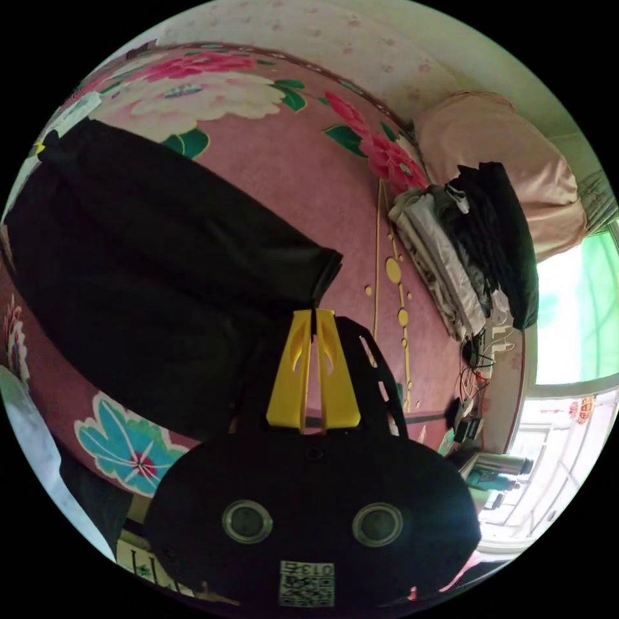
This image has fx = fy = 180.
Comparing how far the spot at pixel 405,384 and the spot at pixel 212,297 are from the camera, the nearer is the spot at pixel 212,297.
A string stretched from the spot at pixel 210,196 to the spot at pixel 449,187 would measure 54 cm.
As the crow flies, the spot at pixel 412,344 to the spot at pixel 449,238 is 27 cm.
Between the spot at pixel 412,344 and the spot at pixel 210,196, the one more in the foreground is the spot at pixel 210,196.
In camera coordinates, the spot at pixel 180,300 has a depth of 17 cm.
